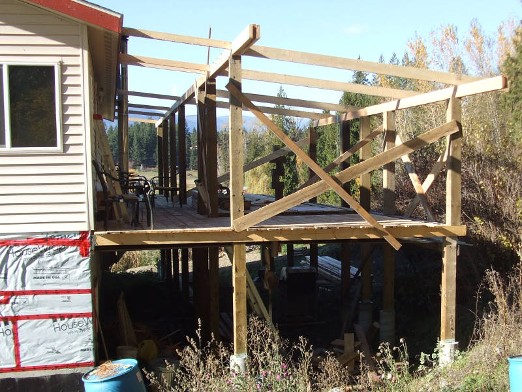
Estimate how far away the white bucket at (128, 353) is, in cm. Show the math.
Endpoints: (116, 352), (137, 352)
Real size: about 32.1 cm
Size in the image = 137 - 116 = 21 px
Focal length: about 500 px
Distance = focal length * real size / size in the image = 500 * 32.1 / 21 = 764.3 cm
